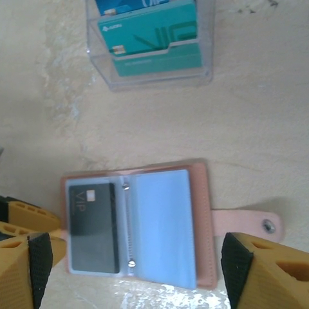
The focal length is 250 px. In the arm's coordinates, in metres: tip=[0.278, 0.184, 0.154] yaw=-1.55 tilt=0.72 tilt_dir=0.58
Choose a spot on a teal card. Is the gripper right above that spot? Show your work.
Teal card: at (148, 38)
Spot straight below the gripper: (206, 210)
Error right in the image ≈ -0.036 m
Error up in the image ≈ 0.147 m
Image right, in the arm's axes = (cos(yaw), sin(yaw)) = (cos(-1.55), sin(-1.55)) = (0.021, -1.000)
Image up, in the arm's axes = (-sin(yaw), cos(yaw)) = (1.000, 0.021)
Move = error right × image right + error up × image up = -0.036 × (0.021, -1.000) + 0.147 × (1.000, 0.021) = (0.146, 0.039) m
Target = tip + move = (0.278, 0.184) + (0.146, 0.039) = (0.424, 0.223) m
Length of the move = √(0.146² + 0.039²) = 0.151 m
Lined up (within 0.02 m)? 0.151 ≥ 0.02, so no
